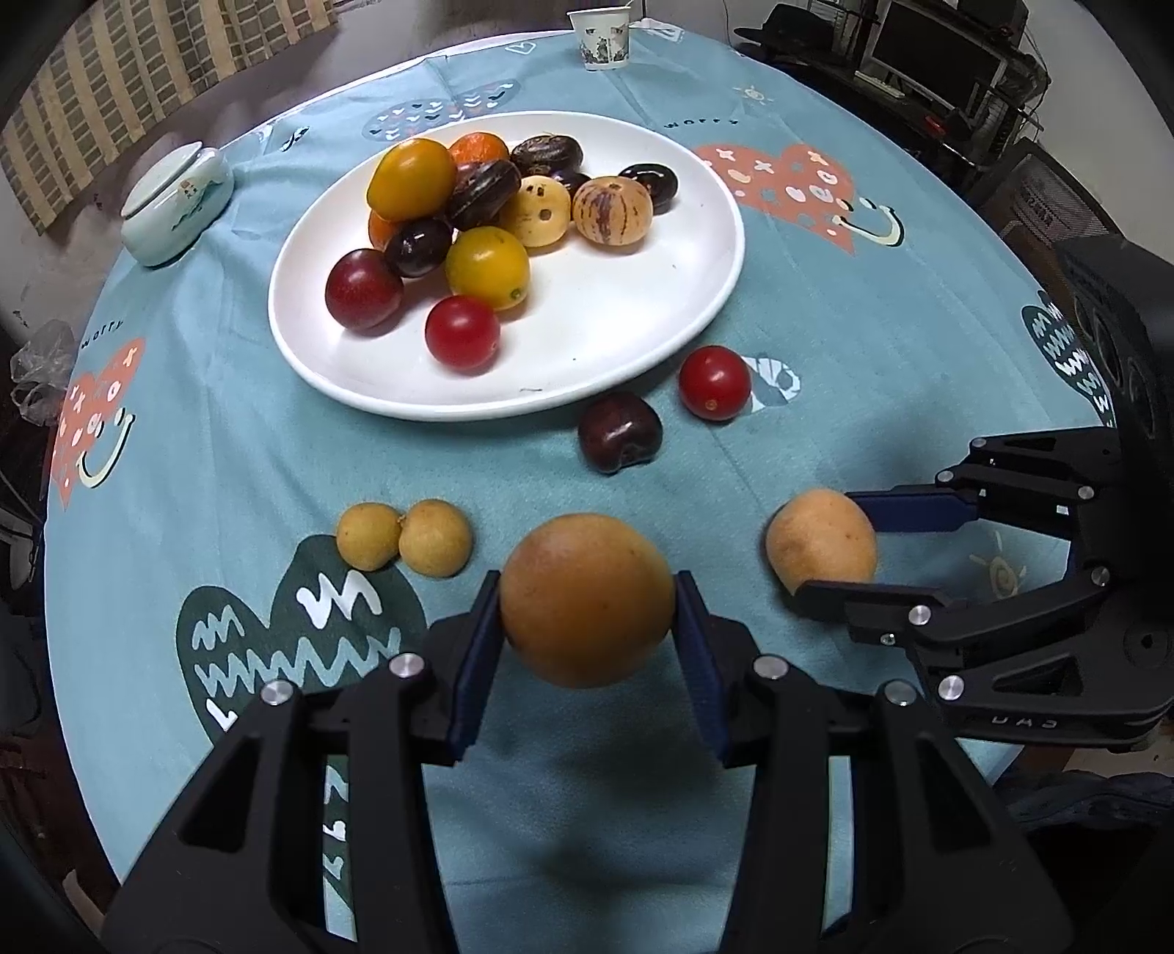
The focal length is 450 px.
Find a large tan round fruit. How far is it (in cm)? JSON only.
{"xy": [588, 597], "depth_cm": 9.7}
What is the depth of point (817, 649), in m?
0.147
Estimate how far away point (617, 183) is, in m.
0.196
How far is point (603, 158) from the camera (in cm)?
25.0
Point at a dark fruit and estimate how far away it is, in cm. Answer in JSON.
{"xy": [621, 432], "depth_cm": 16.3}
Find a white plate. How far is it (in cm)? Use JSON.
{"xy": [601, 316], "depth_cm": 20.2}
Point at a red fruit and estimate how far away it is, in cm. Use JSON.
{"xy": [715, 379], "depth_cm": 16.8}
